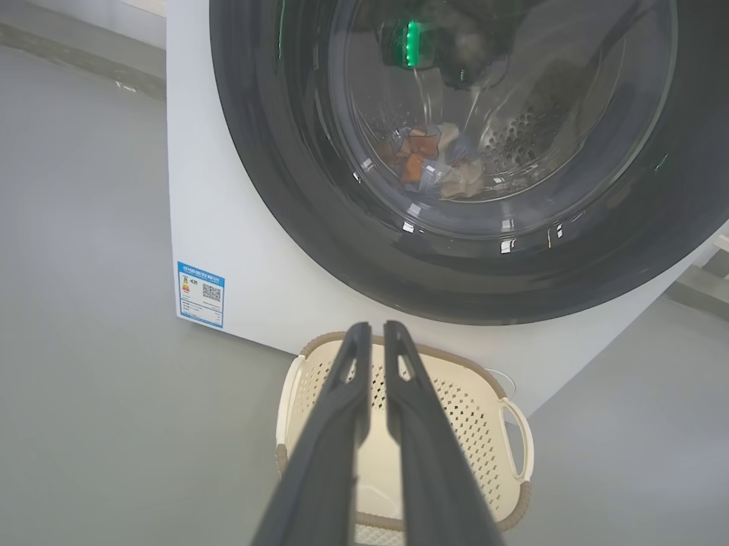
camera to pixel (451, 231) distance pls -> Somewhere near 42.0 centimetres.
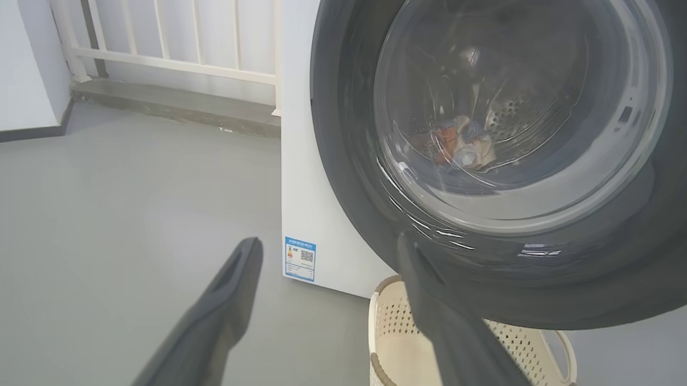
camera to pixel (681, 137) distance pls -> Somewhere near 35.7 centimetres.
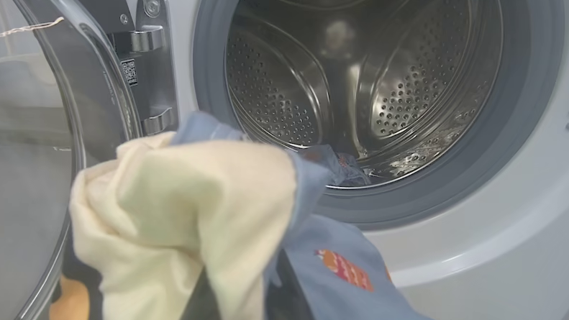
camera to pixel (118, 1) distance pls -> Somewhere near 27.4 centimetres.
